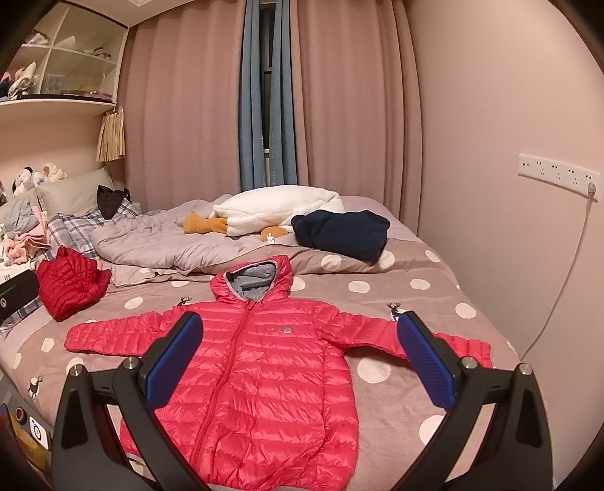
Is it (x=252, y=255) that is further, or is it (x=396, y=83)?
(x=396, y=83)

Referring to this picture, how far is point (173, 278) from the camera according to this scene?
0.720 m

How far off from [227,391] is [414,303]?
1.664 feet

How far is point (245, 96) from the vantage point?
1264mm

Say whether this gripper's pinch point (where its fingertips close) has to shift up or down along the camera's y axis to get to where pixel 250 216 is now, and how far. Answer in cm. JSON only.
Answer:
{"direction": "up", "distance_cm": 15.2}

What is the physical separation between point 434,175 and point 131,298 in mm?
1738

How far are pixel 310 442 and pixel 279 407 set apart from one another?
0.081 m

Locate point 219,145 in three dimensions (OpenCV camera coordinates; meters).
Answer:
(-0.570, -0.683, 1.405)

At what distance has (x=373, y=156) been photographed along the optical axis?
141.8 centimetres

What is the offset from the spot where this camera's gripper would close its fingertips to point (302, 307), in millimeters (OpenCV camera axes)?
(-3, 115, 424)

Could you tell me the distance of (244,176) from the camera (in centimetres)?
146.4

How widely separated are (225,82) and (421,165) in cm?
149.0

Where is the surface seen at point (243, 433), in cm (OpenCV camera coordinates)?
(-8.7, 27.5, 24.8)

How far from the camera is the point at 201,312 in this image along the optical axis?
526 mm

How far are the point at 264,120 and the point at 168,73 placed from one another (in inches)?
35.82

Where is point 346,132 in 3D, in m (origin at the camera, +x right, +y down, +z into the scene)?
(0.283, -0.739, 1.360)

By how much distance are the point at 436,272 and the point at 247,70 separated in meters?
1.588

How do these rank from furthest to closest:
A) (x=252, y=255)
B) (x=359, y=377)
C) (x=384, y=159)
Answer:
1. (x=384, y=159)
2. (x=252, y=255)
3. (x=359, y=377)

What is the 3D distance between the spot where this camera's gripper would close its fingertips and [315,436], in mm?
274

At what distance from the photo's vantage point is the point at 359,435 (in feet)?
0.851

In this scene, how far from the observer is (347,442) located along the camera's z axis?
231 mm

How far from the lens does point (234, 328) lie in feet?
1.599

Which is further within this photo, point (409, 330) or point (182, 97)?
point (182, 97)

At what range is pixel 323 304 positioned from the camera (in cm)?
55.3

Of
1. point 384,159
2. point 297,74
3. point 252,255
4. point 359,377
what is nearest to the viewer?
point 359,377

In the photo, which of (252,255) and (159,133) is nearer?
(252,255)

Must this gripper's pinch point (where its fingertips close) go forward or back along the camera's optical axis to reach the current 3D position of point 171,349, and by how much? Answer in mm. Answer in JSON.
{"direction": "back", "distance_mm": 52}
